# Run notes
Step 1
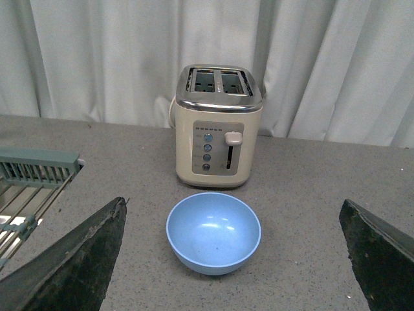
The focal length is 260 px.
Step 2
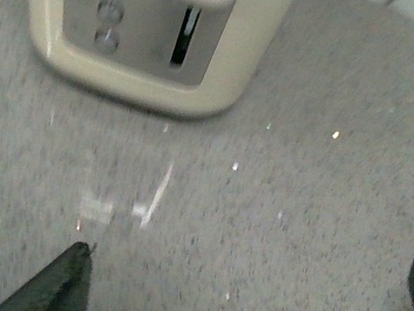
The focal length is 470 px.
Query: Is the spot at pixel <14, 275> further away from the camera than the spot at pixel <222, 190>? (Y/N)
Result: N.
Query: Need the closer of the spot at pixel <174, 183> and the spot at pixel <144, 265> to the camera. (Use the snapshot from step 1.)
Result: spot at pixel <144, 265>
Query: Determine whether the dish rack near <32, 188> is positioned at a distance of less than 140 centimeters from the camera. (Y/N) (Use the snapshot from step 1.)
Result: Y.
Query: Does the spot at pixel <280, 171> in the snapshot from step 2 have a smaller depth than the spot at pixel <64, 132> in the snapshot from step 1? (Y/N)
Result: Y.
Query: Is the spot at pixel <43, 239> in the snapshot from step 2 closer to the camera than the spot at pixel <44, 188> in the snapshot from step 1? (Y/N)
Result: Y.
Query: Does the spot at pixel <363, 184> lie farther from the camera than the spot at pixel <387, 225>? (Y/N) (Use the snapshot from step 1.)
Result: Y.
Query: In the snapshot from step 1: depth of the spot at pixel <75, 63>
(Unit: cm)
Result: 64.6
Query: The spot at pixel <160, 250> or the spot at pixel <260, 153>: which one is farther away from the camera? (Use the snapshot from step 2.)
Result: spot at pixel <260, 153>
